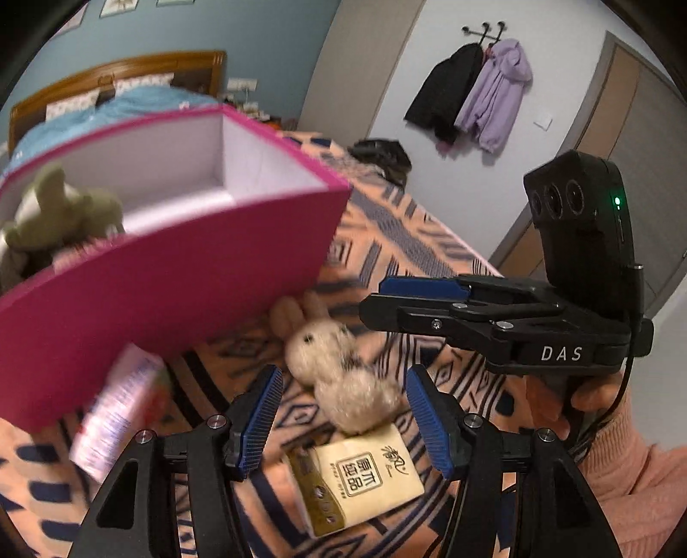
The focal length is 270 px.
[request] Is the beige plush at column 320, row 355's width under 8.3cm?
Options: Yes | No
[reply] Yes
